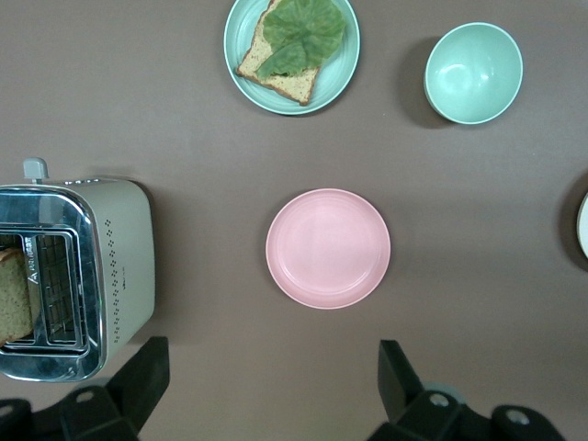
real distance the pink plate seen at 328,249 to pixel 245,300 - 6.6 inches
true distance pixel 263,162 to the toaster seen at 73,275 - 12.0 inches
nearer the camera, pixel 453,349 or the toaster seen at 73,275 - the toaster seen at 73,275
